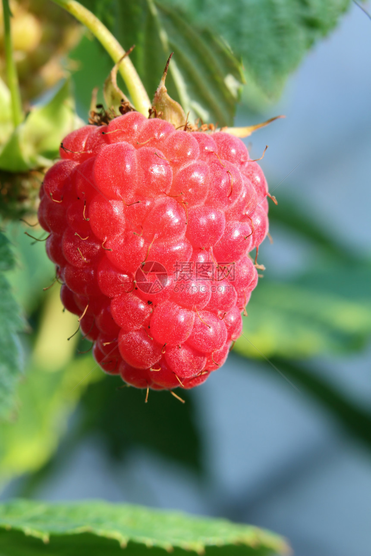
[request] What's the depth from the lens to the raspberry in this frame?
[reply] 6.4 cm
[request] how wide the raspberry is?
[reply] 1.9 cm
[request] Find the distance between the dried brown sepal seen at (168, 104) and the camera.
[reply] 6.8 cm
